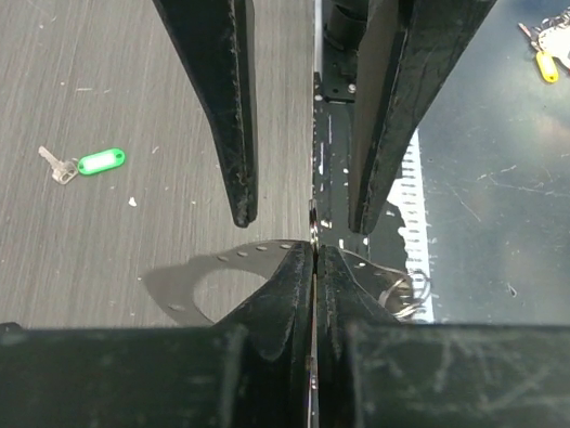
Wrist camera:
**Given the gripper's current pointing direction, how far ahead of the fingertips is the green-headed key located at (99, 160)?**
266 millimetres

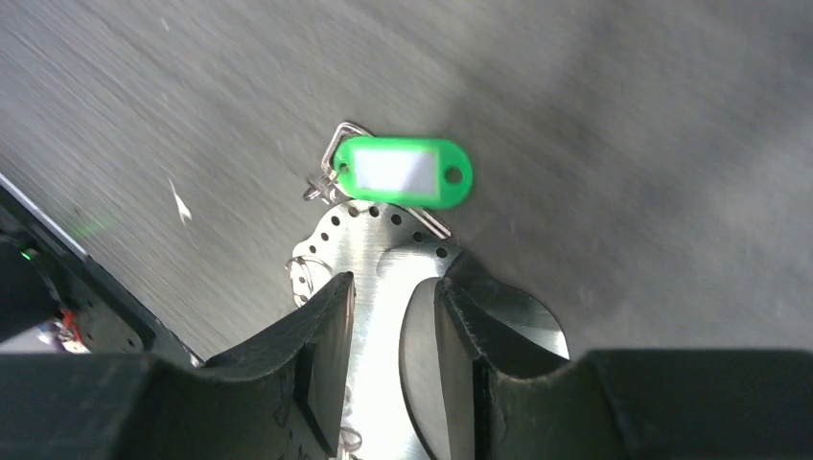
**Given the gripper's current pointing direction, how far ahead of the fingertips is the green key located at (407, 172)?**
19 millimetres

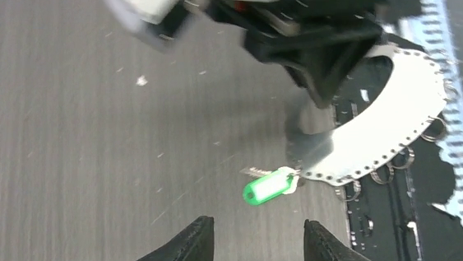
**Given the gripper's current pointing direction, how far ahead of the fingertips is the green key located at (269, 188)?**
127 millimetres

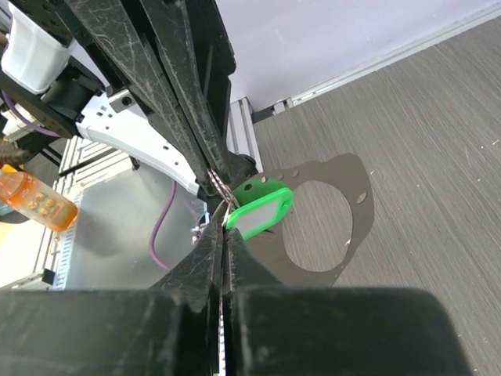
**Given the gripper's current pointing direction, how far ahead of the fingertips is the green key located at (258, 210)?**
11 millimetres

